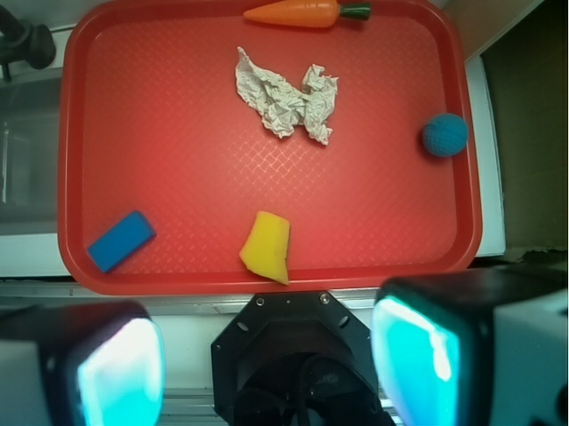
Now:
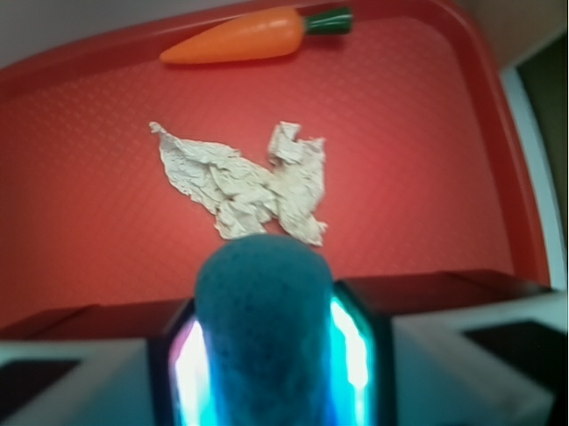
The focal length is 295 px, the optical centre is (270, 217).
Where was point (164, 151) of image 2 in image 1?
[238, 70]
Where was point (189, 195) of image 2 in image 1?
[248, 102]
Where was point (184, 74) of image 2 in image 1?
[256, 28]
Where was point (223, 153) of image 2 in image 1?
[275, 77]
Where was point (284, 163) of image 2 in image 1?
[312, 90]
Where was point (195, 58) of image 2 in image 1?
[265, 18]
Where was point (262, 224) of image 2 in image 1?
[292, 125]
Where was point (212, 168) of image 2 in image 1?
[266, 86]
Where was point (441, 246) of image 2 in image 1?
[406, 166]
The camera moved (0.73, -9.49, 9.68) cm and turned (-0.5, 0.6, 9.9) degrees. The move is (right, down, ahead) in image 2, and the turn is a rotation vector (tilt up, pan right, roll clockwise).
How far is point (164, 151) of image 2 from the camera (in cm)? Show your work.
Same point in image 1: (238, 70)
Lens distortion: small
With the camera's turn undone = (238, 70) rotated by (0.5, -0.6, -9.9) degrees = (210, 75)
Disparity in y = 75 − 151 = -76 px
Pixels from centre = 75 − 217 = -142 px
Depth = (focal length × move down − pixels from centre × move ahead) / disparity = (295 × (-9.49) − (-142) × 9.68) / (-76) = (-2799.55 − (-1374.56)) / (-76) = -1424.99 / (-76) = 18.7 cm
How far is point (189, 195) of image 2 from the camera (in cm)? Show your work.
Same point in image 1: (248, 102)
Lens distortion: small
With the camera's turn undone = (248, 102) rotated by (0.5, -0.6, -9.9) degrees = (225, 105)
Disparity in y = 105 − 195 = -90 px
Pixels from centre = 105 − 217 = -112 px
Depth = (focal length × move down − pixels from centre × move ahead) / disparity = (295 × (-9.49) − (-112) × 9.68) / (-90) = (-2799.55 − (-1084.16)) / (-90) = -1715.39 / (-90) = 19.1 cm
